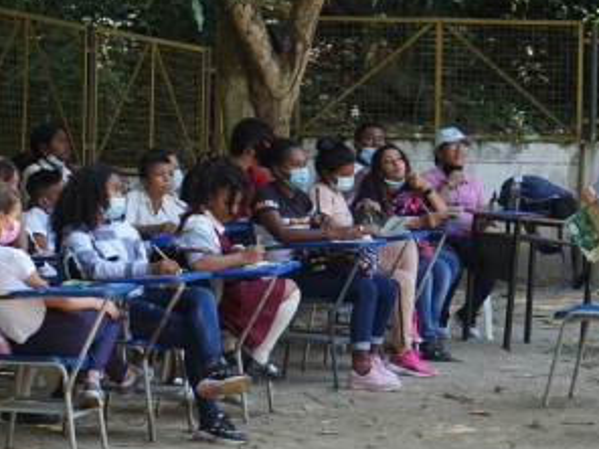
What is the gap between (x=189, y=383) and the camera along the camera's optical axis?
897cm

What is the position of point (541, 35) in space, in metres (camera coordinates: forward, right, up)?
(19.22, 2.40, 1.88)

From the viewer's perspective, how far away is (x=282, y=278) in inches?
396

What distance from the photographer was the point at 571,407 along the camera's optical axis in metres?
10.3

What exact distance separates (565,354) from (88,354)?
5.18 meters

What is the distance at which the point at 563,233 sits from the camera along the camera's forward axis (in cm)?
1513

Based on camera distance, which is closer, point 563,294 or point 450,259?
point 450,259

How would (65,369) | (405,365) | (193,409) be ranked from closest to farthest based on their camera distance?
(65,369) → (193,409) → (405,365)

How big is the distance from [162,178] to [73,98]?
5582 mm

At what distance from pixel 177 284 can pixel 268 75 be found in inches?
287

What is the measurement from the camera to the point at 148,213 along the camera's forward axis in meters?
11.3

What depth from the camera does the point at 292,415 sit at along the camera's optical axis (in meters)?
9.82

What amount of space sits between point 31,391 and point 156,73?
27.9ft

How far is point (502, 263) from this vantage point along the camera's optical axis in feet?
41.8

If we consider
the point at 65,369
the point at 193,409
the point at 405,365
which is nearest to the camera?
the point at 65,369

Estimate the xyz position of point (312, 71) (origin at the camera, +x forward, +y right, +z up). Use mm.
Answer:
(19054, 129, 1511)

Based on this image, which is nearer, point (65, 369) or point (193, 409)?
point (65, 369)

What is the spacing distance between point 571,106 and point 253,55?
4.70 m

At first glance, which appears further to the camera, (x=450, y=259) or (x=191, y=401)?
(x=450, y=259)

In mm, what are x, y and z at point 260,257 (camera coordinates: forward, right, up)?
(9388, -193, -163)

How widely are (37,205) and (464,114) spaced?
345 inches

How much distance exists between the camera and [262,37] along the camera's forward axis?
1556 cm

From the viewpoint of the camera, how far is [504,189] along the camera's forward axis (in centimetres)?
1363
